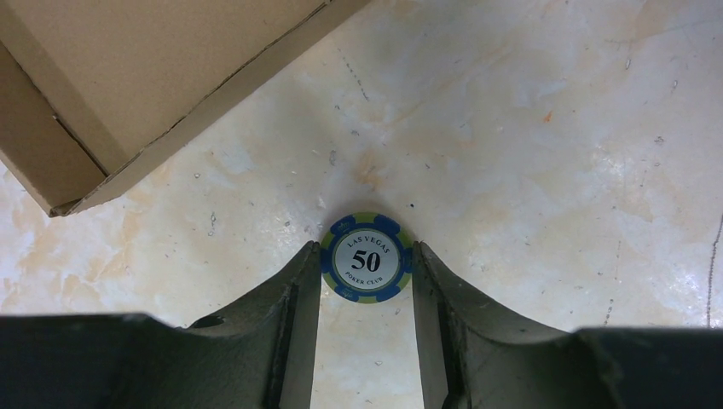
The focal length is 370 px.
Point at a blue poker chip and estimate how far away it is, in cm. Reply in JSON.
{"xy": [365, 243], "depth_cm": 14.9}
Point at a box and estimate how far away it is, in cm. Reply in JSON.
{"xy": [126, 72], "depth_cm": 14.6}
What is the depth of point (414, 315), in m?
0.146
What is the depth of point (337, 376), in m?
0.174
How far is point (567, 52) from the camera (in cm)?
12.6
